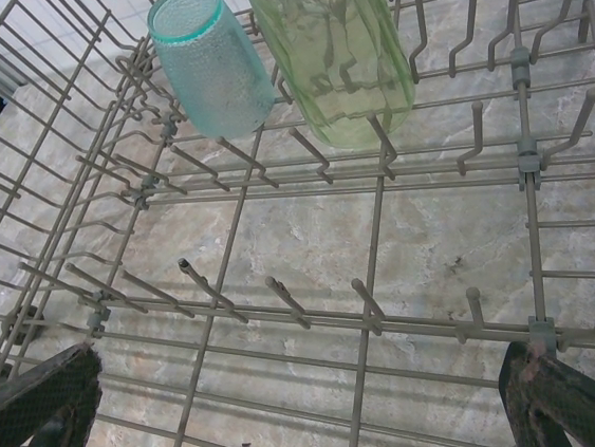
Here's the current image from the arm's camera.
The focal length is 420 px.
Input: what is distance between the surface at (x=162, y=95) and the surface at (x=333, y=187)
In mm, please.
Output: It comes to 270 mm.
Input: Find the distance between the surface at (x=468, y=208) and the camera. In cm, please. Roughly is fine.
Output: 28 cm, roughly.
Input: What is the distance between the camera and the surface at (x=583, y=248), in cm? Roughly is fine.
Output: The surface at (x=583, y=248) sits about 25 cm away.
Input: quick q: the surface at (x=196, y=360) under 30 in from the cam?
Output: yep
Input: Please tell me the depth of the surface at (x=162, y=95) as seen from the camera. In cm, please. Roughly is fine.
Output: The surface at (x=162, y=95) sits about 48 cm away.
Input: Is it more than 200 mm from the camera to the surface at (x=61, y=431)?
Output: nope
